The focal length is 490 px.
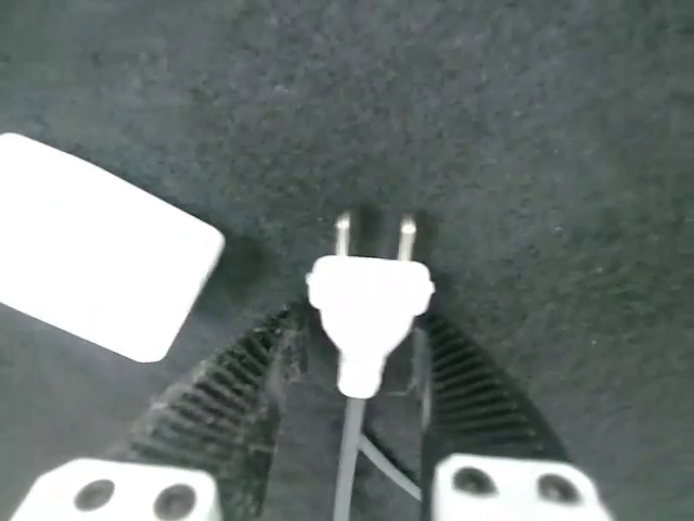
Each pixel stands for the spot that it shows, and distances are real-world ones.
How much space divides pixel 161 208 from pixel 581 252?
95mm

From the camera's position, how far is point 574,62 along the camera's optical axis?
0.09m

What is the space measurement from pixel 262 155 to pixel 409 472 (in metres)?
0.11

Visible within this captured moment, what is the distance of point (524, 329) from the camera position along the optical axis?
4.73 inches

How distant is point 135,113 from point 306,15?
0.137ft

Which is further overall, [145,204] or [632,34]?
[145,204]

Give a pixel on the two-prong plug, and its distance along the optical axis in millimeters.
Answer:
[370, 296], 109 millimeters

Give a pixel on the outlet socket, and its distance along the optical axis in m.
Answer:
[103, 262], 0.111 m

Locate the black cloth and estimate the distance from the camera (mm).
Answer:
[541, 131], 95 mm

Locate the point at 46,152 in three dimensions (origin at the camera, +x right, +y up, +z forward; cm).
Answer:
(-6.8, 2.4, 10.8)

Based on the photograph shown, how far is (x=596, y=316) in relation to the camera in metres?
0.12

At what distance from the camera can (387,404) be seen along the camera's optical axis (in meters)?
0.14

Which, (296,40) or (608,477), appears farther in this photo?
(608,477)

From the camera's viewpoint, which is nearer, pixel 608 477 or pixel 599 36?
pixel 599 36

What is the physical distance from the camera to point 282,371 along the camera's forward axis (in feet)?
0.37

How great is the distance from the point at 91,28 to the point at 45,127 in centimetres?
2.6

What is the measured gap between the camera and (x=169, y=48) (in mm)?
95

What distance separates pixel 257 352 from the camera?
0.357 feet

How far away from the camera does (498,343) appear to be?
0.406 feet

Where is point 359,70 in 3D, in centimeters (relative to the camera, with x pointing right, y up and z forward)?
(0.1, 3.6, 9.4)
